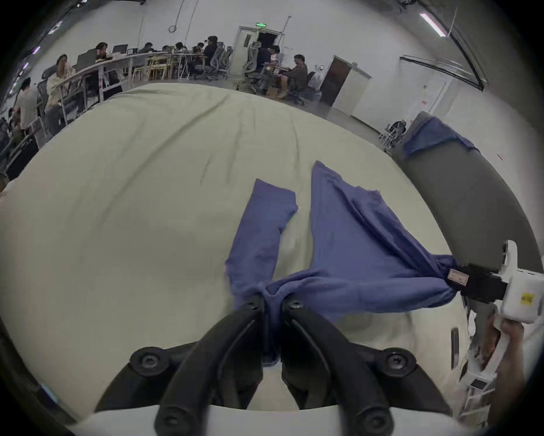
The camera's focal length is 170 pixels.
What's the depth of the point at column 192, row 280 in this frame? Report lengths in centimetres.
18.8 centimetres, roughly.

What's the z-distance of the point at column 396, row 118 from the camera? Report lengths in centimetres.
Somewhere near 525.3 centimetres.

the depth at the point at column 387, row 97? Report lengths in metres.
Its depth is about 4.670 metres.

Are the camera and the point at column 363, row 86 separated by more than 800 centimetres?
No

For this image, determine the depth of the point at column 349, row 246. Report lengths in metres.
0.226 metres or so.

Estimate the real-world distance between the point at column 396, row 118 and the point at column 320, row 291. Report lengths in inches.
About 347.0 inches apart.

